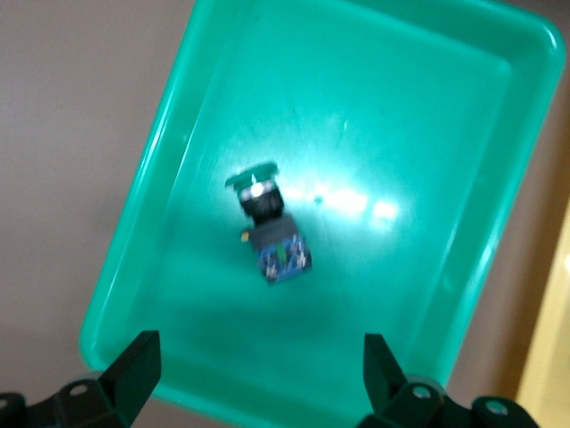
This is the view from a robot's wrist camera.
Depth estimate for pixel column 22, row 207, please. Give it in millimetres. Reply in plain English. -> The camera sees pixel column 22, row 207 at a depth of 260 mm.
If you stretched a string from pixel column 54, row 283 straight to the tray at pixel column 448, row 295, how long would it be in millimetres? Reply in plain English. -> The segment joining pixel column 54, row 283 and the tray at pixel column 448, row 295 has a length of 292 mm.
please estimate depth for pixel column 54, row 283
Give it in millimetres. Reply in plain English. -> Measured from the camera, pixel column 54, row 283 is 261 mm away.
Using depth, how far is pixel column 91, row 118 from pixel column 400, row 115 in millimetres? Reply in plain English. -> The Euclidean distance from pixel column 91, row 118 to pixel column 400, row 115 measures 230 mm.
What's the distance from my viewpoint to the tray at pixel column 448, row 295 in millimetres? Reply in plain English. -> The tray at pixel column 448, row 295 is at a depth of 249 mm.
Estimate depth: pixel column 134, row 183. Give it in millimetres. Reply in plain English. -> The camera's distance to pixel column 134, row 183 comes out to 234 mm.
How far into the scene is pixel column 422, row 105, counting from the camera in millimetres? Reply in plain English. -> The image puts pixel column 422, row 105 at a depth of 257 mm.
